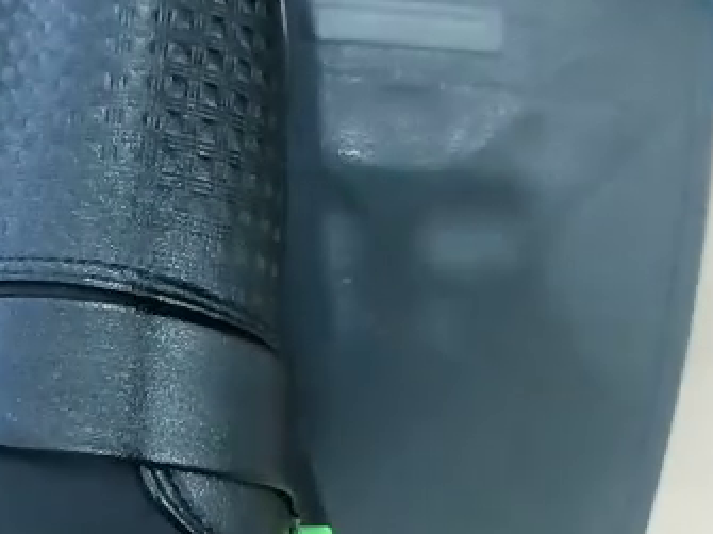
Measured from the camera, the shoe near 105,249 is 0.100 meters away.
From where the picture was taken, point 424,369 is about 0.253 meters away.
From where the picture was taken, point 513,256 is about 0.245 meters away.
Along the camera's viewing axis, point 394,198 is 0.244 meters out.
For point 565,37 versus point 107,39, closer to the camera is point 107,39.
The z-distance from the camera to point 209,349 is 0.106 meters.
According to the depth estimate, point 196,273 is 0.107 meters from the camera.
